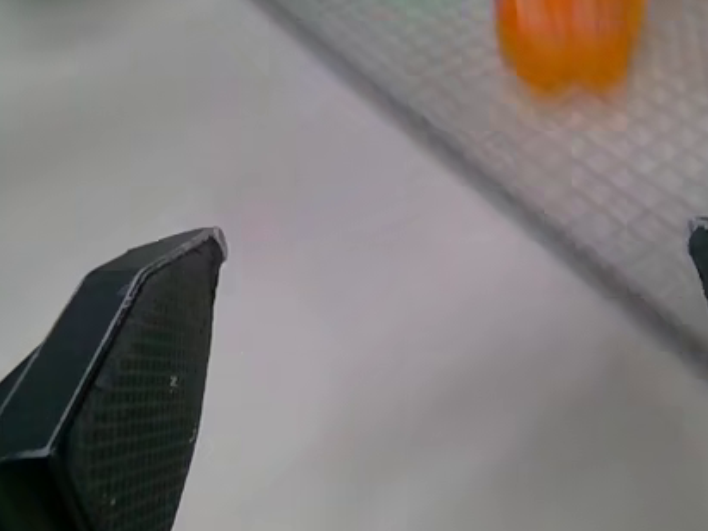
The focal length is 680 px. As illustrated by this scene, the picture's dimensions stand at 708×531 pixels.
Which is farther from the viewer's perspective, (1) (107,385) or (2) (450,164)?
(2) (450,164)

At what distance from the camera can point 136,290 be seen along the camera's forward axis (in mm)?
74

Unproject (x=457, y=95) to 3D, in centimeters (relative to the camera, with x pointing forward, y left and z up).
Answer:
(30.5, -4.8, 7.8)

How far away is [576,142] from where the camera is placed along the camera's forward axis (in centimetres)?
27.4

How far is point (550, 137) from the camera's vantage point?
0.914ft

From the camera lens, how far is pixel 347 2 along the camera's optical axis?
1.222 ft

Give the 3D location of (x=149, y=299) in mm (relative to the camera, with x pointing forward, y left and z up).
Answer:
(75, 22, -3)

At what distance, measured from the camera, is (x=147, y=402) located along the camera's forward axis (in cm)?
7.4

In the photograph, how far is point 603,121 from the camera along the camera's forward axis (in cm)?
27.9

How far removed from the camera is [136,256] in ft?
0.273

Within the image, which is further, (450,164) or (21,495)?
(450,164)

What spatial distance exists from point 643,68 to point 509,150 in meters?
0.082

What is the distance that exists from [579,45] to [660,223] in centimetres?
7.9

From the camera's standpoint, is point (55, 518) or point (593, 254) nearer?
point (55, 518)

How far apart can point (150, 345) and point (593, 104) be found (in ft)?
0.848

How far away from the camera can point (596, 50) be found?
0.865ft

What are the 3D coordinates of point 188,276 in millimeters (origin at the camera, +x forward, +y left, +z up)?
(87, 21, -1)

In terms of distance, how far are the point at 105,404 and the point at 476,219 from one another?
0.203 m

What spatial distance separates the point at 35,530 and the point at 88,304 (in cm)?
2.2

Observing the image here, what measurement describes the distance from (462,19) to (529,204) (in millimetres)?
140

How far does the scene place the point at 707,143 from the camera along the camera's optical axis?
26.0 cm
